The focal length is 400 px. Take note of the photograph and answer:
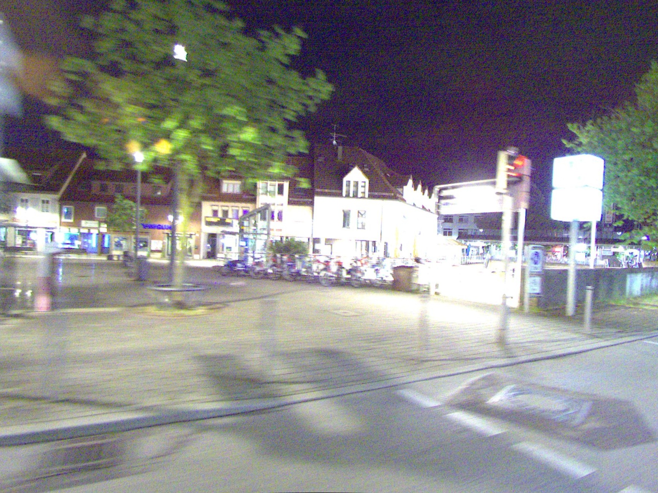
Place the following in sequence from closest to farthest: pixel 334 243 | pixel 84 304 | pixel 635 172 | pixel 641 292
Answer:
pixel 84 304, pixel 635 172, pixel 641 292, pixel 334 243

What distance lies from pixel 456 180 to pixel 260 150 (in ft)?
22.4

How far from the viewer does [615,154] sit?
1450cm

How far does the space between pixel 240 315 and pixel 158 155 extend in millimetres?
3277

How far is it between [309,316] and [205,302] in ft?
9.12

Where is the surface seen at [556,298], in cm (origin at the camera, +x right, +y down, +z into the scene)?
(640, 142, 1156)

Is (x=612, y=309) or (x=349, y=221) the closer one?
(x=612, y=309)

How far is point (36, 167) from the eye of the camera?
4307cm

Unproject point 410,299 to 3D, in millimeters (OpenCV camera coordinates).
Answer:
(2289, 1437, 11405)

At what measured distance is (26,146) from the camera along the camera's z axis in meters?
46.6

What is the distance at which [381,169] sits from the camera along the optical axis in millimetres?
51638

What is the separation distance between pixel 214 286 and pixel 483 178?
29.0ft

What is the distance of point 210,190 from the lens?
44.8 meters

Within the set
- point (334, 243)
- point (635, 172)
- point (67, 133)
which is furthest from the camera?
point (334, 243)

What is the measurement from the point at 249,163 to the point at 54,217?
143 ft

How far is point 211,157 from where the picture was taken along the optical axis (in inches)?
371

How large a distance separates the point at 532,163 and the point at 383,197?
38300 mm

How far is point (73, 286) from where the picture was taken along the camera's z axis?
443 inches

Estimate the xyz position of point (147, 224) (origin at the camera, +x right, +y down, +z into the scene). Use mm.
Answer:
(-19839, -2279, 43886)

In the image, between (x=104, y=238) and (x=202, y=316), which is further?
(x=104, y=238)

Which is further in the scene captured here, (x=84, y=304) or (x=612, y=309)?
(x=612, y=309)

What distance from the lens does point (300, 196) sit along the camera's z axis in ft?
149

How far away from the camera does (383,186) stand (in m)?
46.1
